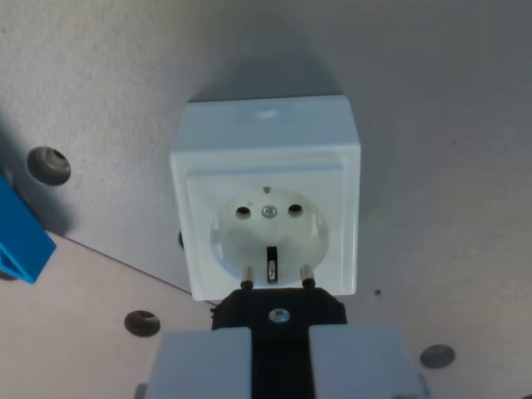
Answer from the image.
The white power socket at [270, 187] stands 5 cm high.
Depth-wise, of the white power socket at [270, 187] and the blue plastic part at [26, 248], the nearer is the white power socket.
